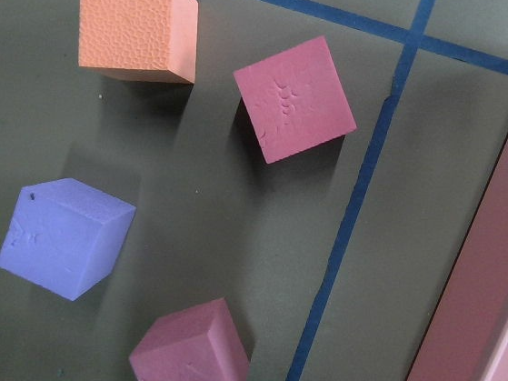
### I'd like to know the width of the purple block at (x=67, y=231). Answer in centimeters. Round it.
roughly 8 centimeters

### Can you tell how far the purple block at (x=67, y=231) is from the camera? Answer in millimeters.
Approximately 285 millimeters.

